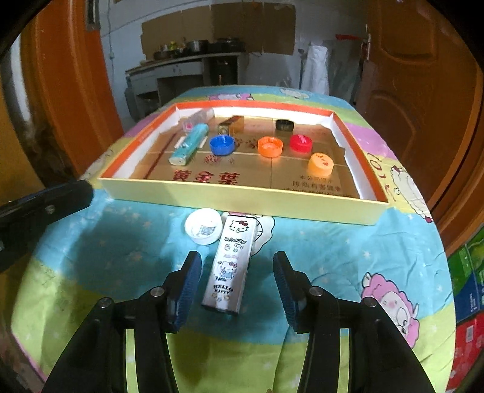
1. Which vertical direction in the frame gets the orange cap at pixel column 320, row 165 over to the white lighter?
Down.
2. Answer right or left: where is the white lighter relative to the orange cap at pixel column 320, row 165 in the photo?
Left.
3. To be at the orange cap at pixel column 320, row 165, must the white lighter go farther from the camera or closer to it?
Farther.
